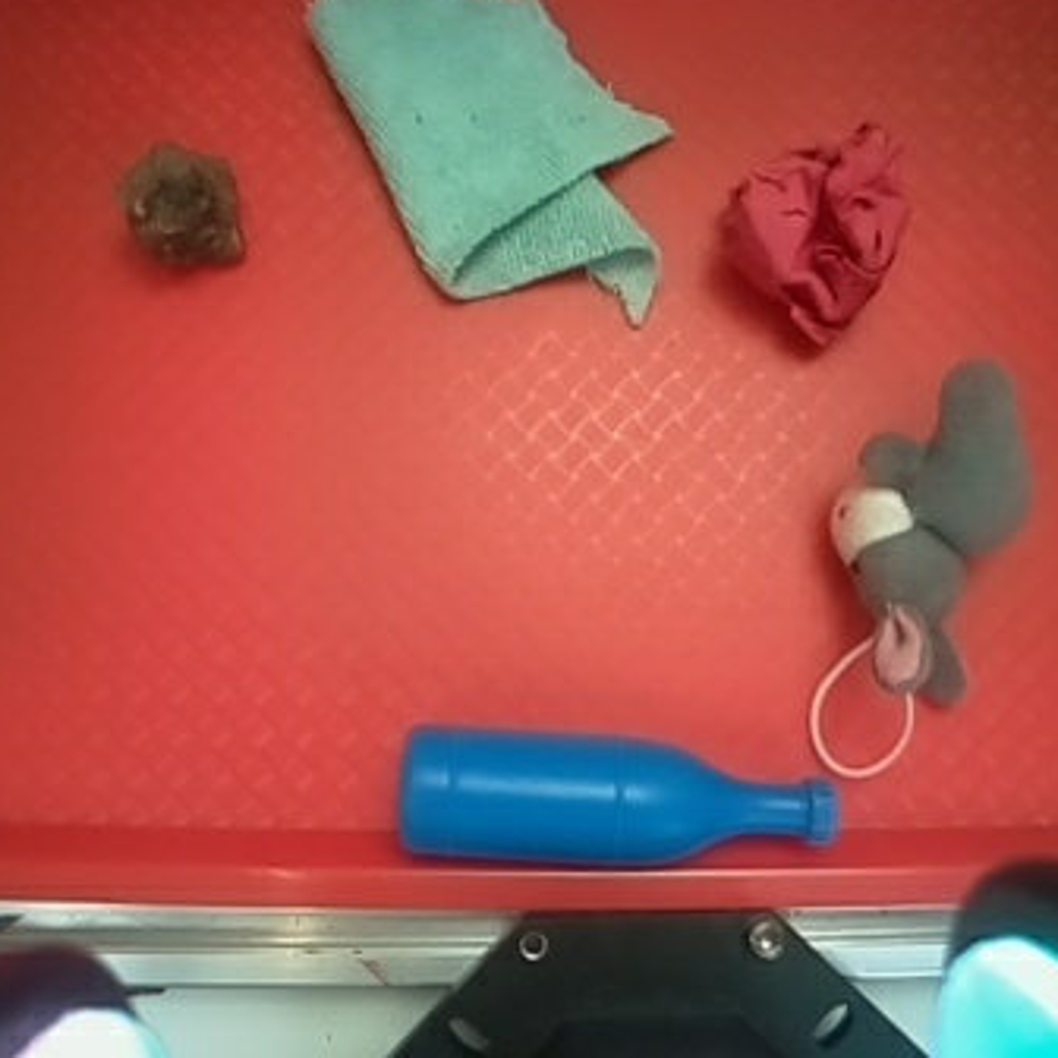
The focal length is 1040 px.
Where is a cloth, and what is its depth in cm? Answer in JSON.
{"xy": [486, 136], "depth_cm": 28.4}
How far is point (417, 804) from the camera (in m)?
0.256
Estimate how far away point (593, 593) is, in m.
0.282
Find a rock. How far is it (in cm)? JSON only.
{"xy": [181, 203], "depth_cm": 26.2}
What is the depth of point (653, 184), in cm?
29.2
